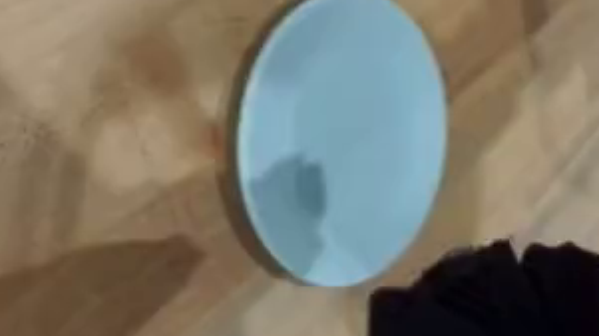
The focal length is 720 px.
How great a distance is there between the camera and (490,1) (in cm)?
35.0

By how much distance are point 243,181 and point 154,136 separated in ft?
0.111

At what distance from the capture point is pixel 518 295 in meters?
0.164

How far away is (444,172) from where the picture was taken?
1.105 feet

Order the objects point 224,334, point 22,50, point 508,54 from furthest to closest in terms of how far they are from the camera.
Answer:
point 508,54, point 224,334, point 22,50

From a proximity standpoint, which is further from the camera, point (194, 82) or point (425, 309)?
point (194, 82)

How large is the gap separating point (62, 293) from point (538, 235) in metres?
0.282

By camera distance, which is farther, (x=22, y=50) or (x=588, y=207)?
(x=588, y=207)

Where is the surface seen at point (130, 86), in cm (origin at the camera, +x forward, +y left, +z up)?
(22.2, 5.0, 2.4)

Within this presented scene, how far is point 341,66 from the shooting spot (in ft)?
0.902

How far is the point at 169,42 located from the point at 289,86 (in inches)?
1.83

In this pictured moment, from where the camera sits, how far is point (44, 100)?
0.205 m

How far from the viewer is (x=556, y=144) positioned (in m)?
0.407

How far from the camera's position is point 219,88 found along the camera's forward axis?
24.5cm

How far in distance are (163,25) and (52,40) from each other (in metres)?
0.036

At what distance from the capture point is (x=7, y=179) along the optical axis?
19.9 centimetres

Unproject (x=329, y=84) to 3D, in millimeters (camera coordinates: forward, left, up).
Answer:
(271, -11, 31)

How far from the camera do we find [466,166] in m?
0.348

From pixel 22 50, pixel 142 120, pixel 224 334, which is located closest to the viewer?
pixel 22 50

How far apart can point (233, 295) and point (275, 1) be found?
10.4 centimetres

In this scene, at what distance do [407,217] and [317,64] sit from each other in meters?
0.081

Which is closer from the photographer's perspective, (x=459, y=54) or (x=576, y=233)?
(x=459, y=54)

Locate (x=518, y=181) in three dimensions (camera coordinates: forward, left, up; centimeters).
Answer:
(38.4, -11.8, -0.8)
